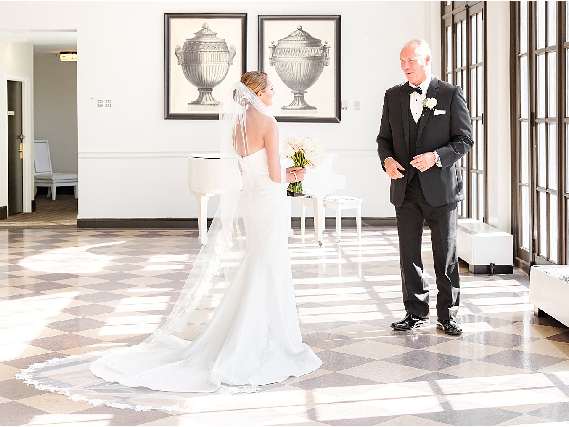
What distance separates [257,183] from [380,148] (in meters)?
0.97

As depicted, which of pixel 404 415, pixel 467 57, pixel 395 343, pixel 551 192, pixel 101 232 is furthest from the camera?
pixel 101 232

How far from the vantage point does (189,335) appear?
387 cm

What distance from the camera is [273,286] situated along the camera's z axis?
3529 millimetres

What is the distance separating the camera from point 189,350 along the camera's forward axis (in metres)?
3.43

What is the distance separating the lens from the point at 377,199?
9.45m

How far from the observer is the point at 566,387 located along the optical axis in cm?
318

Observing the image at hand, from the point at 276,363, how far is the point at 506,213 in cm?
388

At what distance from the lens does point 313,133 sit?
931 cm

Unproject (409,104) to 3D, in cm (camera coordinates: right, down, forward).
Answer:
(76, -66, 406)

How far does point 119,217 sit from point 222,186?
5850mm

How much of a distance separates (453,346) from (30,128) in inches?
363

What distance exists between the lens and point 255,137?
11.6 feet

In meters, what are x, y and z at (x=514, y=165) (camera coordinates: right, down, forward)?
(2.15, -0.45, 6.31)

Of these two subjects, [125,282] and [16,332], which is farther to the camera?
[125,282]

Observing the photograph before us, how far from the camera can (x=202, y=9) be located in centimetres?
920

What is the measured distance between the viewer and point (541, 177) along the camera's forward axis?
18.9 ft

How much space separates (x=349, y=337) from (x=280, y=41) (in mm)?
5953

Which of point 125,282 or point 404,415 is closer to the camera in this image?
point 404,415

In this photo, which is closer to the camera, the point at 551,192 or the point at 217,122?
the point at 551,192

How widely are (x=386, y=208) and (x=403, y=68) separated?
5.52 meters

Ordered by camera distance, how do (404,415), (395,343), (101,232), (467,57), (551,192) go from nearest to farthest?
(404,415) < (395,343) < (551,192) < (467,57) < (101,232)

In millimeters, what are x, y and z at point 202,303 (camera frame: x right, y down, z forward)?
(-455, 495, 3720)
